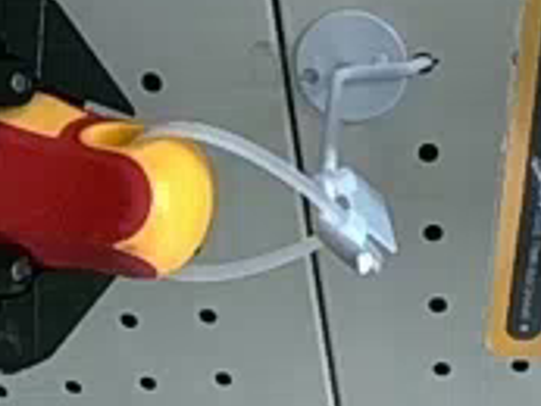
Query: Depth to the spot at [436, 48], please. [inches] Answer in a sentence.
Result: The estimated depth of the spot at [436, 48] from the camera is 7.7 in.
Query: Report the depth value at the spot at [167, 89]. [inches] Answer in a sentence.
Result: Judging by eye, the spot at [167, 89] is 8.6 in from the camera.
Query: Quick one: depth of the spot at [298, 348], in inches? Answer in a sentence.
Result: The camera sees the spot at [298, 348] at a depth of 10.0 in.
